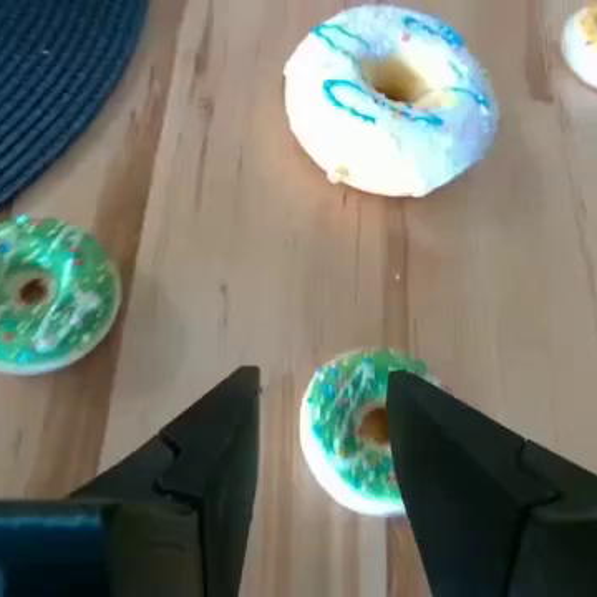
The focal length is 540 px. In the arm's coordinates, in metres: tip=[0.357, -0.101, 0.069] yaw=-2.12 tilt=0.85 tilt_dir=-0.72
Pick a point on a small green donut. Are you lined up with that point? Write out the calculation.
Small green donut: at (357, 433)
Where the gripper would land if lowered straight down: (279, 463)
Error right in the picture ≈ 0.020 m
Error up in the picture ≈ 0.005 m
Picture right, in the arm's axes = (cos(yaw), sin(yaw)) = (cos(-2.12), sin(-2.12)) = (-0.522, -0.853)
Picture up, in the arm's axes = (-sin(yaw), cos(yaw)) = (0.853, -0.522)
Move = error right × picture right + error up × picture up = 0.020 × (-0.522, -0.853) + 0.005 × (0.853, -0.522) = (-0.006, -0.020) m
Target = tip + move = (0.357, -0.101) + (-0.006, -0.020) = (0.351, -0.121) m
Length of the move = √((-0.006)² + (-0.020)²) = 0.021 m
Lined up (within 0.02 m)? 0.021 ≥ 0.02, so no
